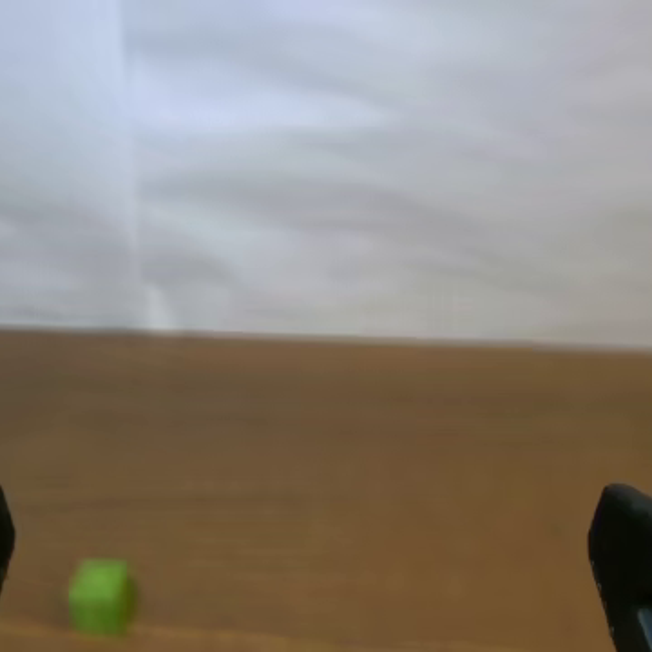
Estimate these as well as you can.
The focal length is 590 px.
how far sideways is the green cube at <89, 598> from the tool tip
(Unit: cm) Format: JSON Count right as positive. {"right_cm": -12.2}
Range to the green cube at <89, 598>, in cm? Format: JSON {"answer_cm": 31.8}
